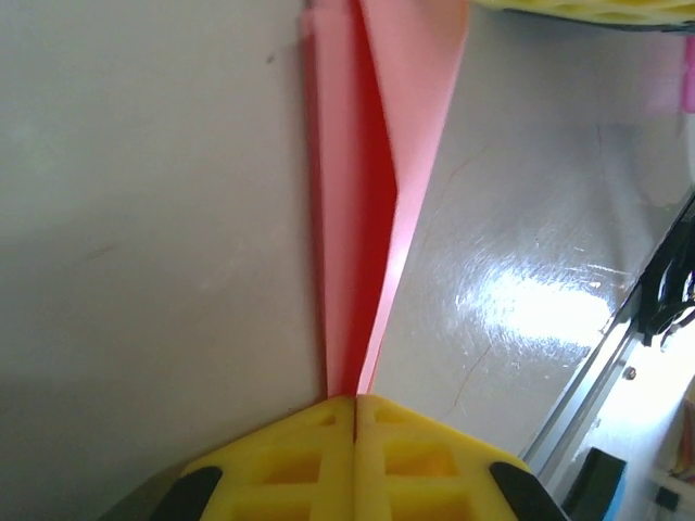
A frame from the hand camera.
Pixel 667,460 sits 617 millimetres from the camera.
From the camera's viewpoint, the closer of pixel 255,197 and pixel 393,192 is pixel 255,197.
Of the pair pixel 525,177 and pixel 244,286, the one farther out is pixel 525,177.
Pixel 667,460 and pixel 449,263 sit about 725 millimetres from each other.
